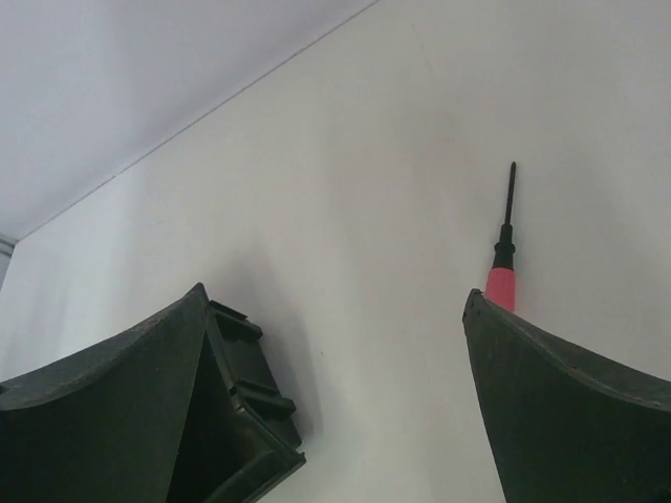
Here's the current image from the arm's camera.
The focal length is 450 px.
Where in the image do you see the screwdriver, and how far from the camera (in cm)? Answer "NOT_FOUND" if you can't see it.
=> (501, 285), 32.3cm
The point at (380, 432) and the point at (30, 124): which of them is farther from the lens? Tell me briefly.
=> The more distant is the point at (30, 124).
